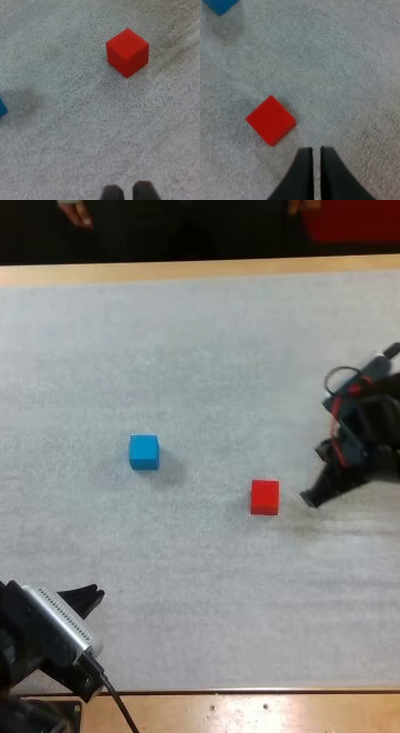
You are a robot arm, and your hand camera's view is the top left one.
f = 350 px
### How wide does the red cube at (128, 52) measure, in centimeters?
5.5 cm.

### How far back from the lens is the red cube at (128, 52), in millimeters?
420 mm.

